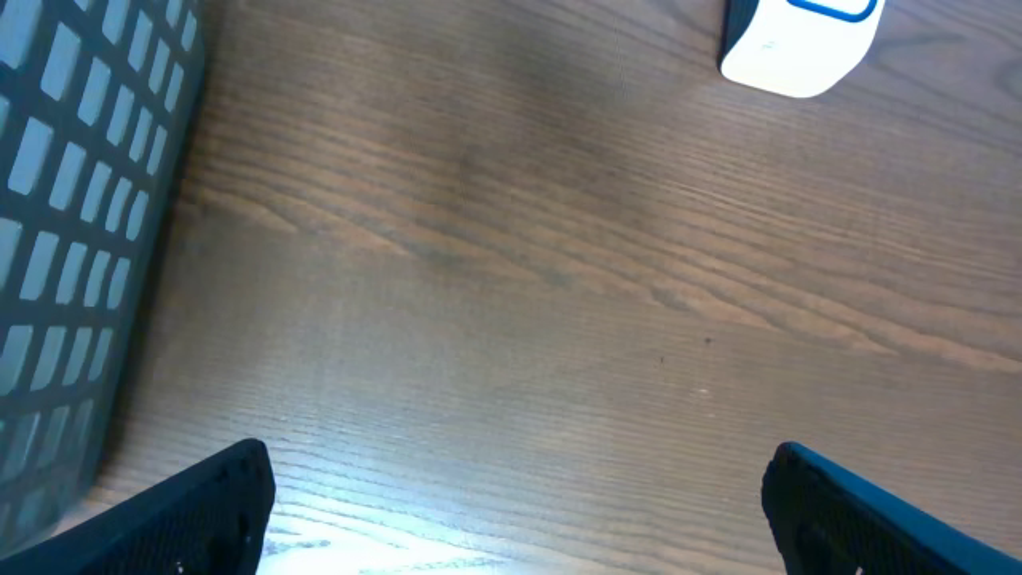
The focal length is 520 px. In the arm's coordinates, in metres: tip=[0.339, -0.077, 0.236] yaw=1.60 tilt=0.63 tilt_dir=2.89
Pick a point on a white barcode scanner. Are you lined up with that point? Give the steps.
White barcode scanner: at (796, 40)
Spot straight below the gripper: (436, 395)
Gap right in the picture ≈ 0.237 m
Gap up in the picture ≈ 0.243 m
Picture right, in the arm's axes = (cos(yaw), sin(yaw)) = (cos(1.60), sin(1.60)) = (-0.029, 1.000)
Picture up, in the arm's axes = (-sin(yaw), cos(yaw)) = (-1.000, -0.029)
Move = gap right × picture right + gap up × picture up = 0.237 × (-0.029, 1.000) + 0.243 × (-1.000, -0.029) = (-0.250, 0.230) m
New position = tip + move = (0.339, -0.077) + (-0.250, 0.230) = (0.089, 0.153) m
Length of the move = √((-0.250)² + 0.230²) = 0.340 m
Lined up (within 0.02 m)? 0.340 ≥ 0.02, so no
